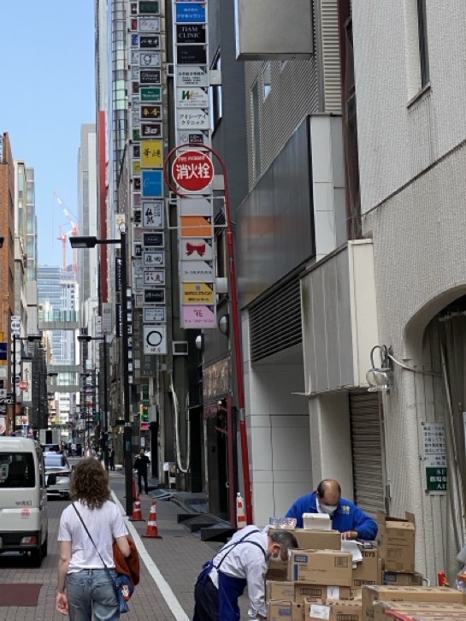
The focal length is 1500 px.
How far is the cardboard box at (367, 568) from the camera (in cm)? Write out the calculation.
Edge pixels: (367, 547), (367, 584)
True size ≈ 30.2 cm
Size in the image = 584 − 547 = 37 px
Distance from the camera = focal length × true size ÷ size in the image = 1500 × 30.2 ÷ 37 = 1224.3 cm
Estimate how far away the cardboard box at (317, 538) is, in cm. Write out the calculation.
Edge pixels: (295, 538), (341, 540)
True size ≈ 37.6 cm
Size in the image = √((341 − 295)² + (540 − 538)²) = 46 px
Distance from the camera = focal length × true size ÷ size in the image = 1500 × 37.6 ÷ 46 = 1226.1 cm
